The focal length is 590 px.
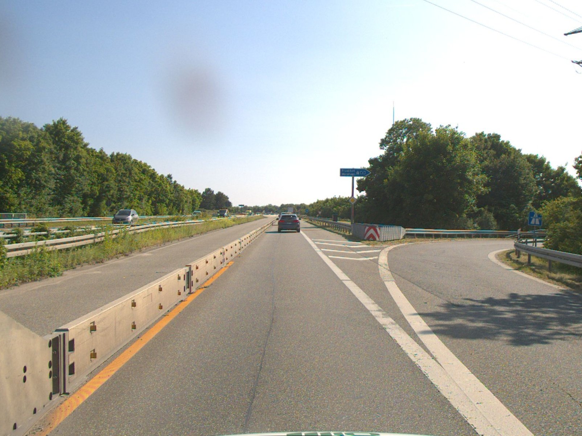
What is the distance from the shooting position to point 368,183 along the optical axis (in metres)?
69.2

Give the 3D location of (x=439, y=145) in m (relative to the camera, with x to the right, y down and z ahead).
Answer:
(14.59, -6.77, 57.24)

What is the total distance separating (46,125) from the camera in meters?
65.4

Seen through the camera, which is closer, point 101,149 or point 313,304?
point 313,304

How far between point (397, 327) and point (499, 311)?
8.46ft

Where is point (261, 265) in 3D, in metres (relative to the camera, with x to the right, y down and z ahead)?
(-0.87, 1.36, 17.49)

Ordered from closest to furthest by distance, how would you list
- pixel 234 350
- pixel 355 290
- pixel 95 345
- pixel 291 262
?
pixel 95 345 → pixel 234 350 → pixel 355 290 → pixel 291 262

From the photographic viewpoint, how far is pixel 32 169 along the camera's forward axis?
5682cm

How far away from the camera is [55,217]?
61.5 m

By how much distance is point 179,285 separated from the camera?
1009 centimetres

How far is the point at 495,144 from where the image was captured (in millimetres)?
74256

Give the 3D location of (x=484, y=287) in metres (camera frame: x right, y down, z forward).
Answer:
(4.34, 1.49, 13.10)

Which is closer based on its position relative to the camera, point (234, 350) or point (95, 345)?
point (95, 345)

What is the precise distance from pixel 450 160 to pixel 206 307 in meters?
51.0

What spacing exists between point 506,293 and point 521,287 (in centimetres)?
170

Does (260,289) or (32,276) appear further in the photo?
(32,276)

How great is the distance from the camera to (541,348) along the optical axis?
7003 millimetres

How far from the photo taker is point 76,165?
64.2 metres

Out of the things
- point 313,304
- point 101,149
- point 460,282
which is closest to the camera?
point 313,304

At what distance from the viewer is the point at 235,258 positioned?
20.6m

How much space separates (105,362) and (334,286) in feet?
23.8

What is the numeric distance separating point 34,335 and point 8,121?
177 feet

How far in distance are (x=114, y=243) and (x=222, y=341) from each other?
15.9m
